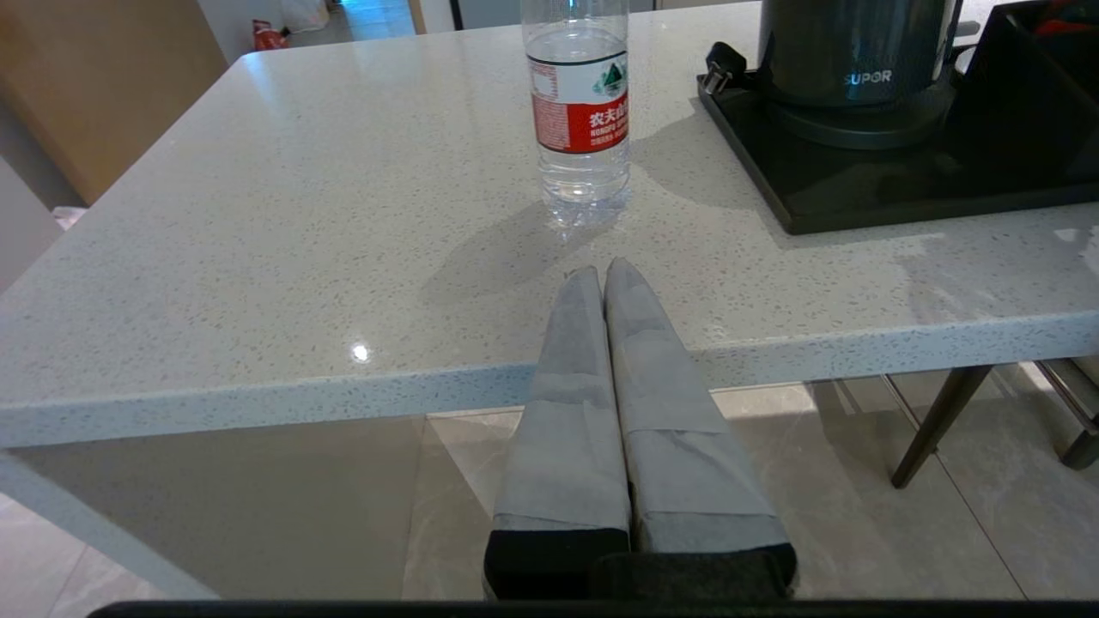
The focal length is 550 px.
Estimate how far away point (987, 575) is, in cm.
99.7
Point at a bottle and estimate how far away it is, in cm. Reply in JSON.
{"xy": [573, 28], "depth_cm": 29.7}
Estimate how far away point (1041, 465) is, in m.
1.122
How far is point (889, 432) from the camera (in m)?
1.211
